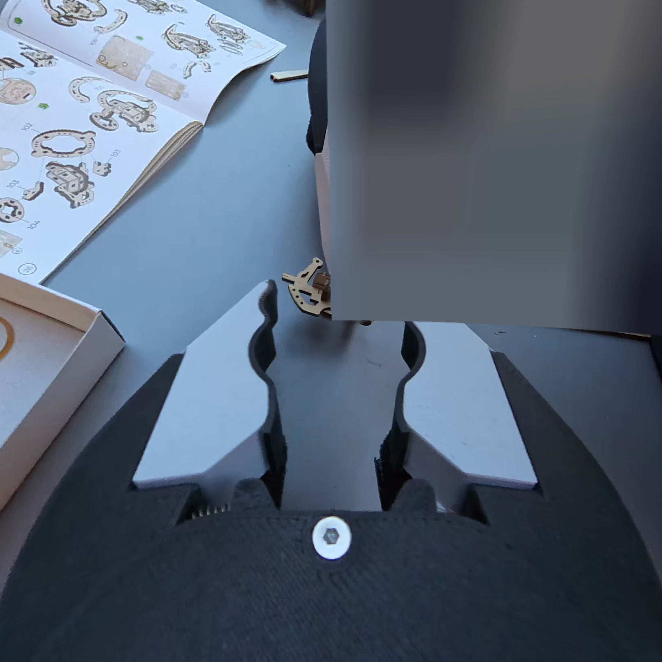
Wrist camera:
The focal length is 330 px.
Seen from the camera, which is farther off, the grey table seen at <213, 258> or the white cardboard box seen at <91, 338>?
the grey table
Seen from the camera, which is farther off, the spot at pixel <300, 288> or the spot at pixel <297, 222>?
the spot at pixel <297, 222>
Seen from the camera, which is farther off, the open instruction booklet seen at <79, 111> or the small wooden model assembly seen at <308, 292>?
the open instruction booklet
Seen from the camera, which is farther off, the spot at pixel <200, 483> or the spot at pixel <5, 523>?
the spot at pixel <5, 523>
Seen from the camera, which is farther off, the spot at pixel <51, 395> or the spot at pixel <231, 433>?
the spot at pixel <51, 395>
What's the depth of the spot at pixel <54, 508> in this frame?
about 62 millimetres
